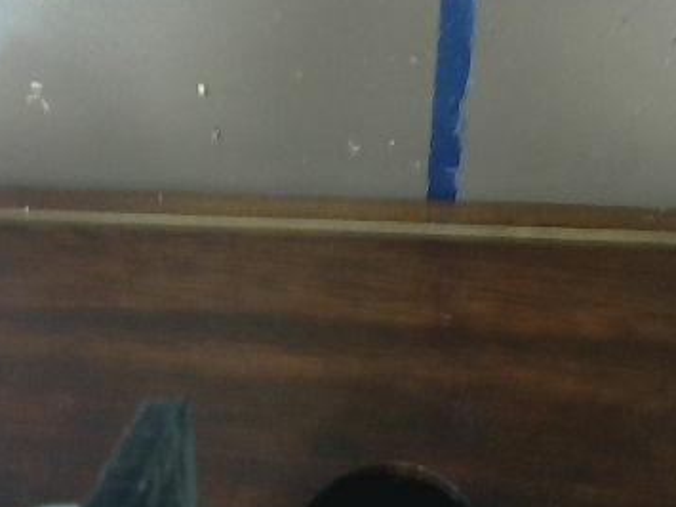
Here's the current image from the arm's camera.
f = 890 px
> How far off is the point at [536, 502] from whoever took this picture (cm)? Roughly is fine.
20 cm
